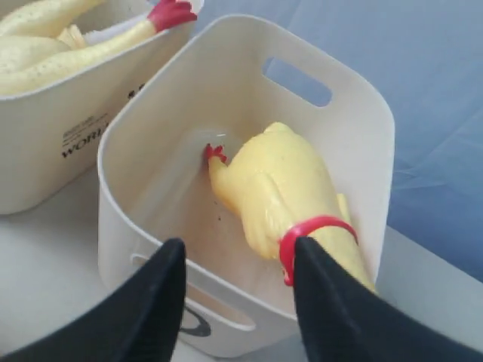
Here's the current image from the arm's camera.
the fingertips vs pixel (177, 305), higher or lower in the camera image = higher
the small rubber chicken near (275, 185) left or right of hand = right
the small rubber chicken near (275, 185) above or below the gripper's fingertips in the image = above
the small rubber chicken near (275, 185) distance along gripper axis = 4.6 inches
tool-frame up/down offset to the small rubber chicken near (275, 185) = 0.9 inches down
